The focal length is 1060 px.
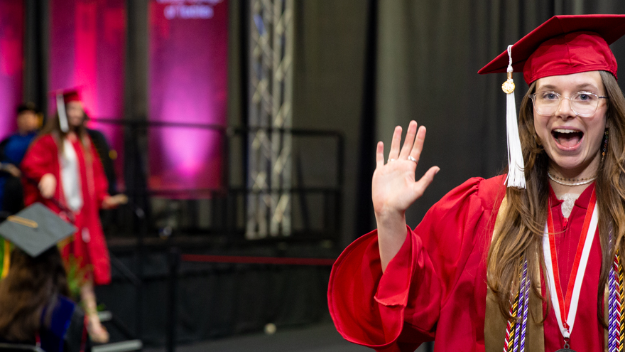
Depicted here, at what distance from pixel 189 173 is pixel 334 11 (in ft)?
7.79

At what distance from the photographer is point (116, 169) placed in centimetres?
1205

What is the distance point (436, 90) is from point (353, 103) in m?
1.15

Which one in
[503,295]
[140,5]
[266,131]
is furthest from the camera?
[140,5]

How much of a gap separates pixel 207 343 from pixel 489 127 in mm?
3413

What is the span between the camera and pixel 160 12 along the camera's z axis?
11.8m

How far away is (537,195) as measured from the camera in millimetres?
1897

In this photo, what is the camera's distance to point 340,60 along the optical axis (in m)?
11.6

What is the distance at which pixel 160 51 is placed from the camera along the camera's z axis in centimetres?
1178

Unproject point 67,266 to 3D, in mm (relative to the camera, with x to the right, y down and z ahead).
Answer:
(-1631, 600, 7018)

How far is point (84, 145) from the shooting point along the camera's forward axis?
7.89 metres

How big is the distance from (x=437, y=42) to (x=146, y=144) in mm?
3426

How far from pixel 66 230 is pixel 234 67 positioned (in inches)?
295

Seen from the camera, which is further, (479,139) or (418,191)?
(479,139)

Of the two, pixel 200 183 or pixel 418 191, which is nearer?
pixel 418 191

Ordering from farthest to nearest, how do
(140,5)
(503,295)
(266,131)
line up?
1. (140,5)
2. (266,131)
3. (503,295)

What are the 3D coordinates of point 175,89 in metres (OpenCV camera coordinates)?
(-1.52, -0.96, 11.79)

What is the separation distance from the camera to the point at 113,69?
12316 mm

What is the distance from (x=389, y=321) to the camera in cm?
179

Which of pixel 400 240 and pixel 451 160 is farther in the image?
pixel 451 160

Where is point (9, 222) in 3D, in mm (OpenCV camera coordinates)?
(-1212, 185, 4231)

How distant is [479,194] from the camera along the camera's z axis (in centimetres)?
197

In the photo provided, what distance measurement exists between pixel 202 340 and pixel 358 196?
2.90 metres
